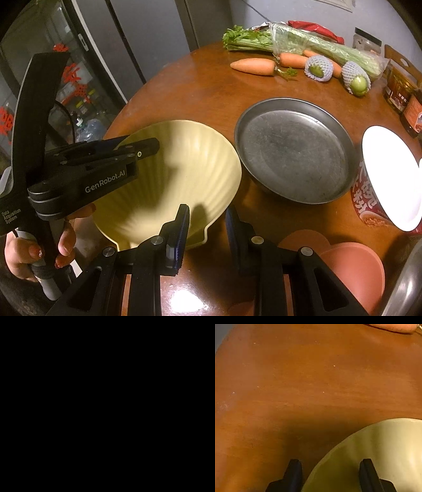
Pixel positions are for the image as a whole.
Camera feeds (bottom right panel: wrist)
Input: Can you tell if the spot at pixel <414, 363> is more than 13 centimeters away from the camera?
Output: Yes
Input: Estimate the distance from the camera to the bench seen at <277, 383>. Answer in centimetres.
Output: 18.9
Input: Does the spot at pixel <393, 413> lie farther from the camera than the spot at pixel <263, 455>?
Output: Yes
